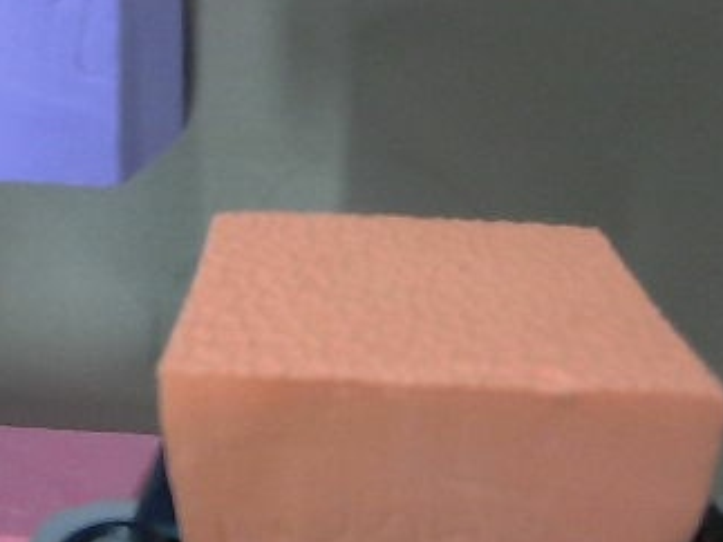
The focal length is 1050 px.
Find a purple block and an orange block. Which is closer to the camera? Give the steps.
Purple block: pixel (10, 10), depth: about 21.5 cm
Orange block: pixel (442, 431), depth: about 10.3 cm
Compare the depths: 10.3 < 21.5
Closer to the camera: orange block
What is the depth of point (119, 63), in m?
0.217
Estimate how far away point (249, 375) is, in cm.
10.3
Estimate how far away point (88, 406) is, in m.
0.301
